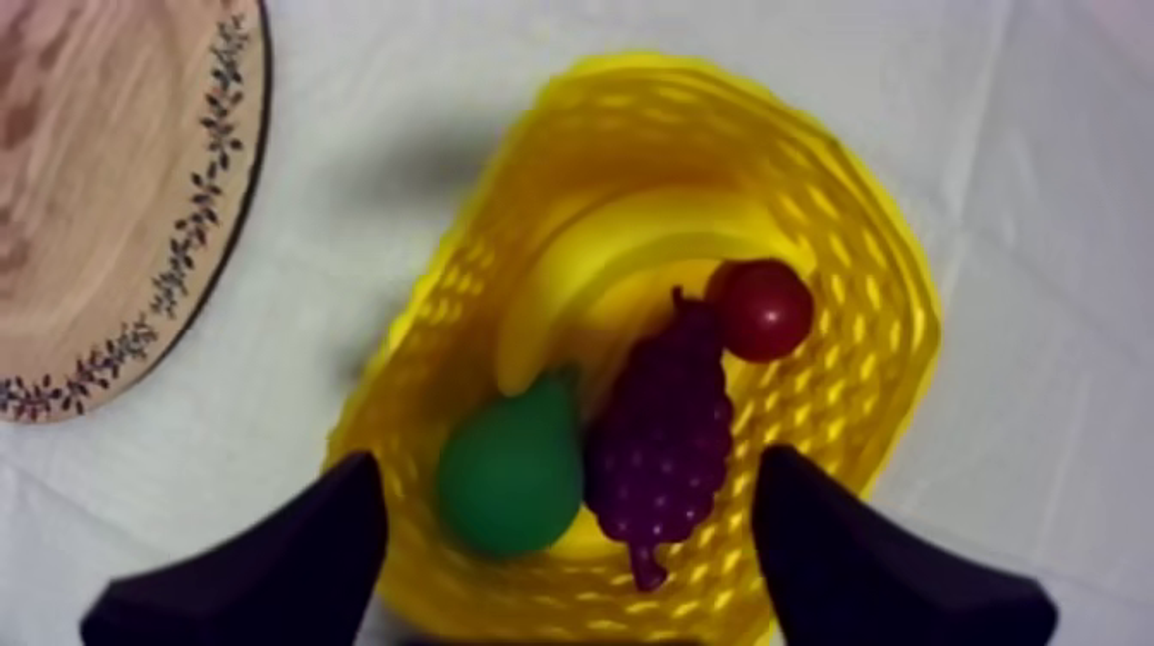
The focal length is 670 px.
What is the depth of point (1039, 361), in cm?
35.3
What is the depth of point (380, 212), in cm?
28.7
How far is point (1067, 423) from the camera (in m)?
0.363
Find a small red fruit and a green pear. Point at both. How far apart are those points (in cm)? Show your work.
Small red fruit: pixel (759, 310), depth ≈ 28.4 cm
Green pear: pixel (505, 483), depth ≈ 24.4 cm
Difference across the image ≈ 12.4 cm
Depth difference = 28.4 − 24.4 = 4.0 cm
Distance = √(difference across the image² + depth difference²) = √(12.4² + 4.0²) = 13.0 cm
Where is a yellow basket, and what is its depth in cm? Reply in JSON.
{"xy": [866, 258], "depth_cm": 25.5}
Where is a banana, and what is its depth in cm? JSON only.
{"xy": [601, 258], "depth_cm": 27.9}
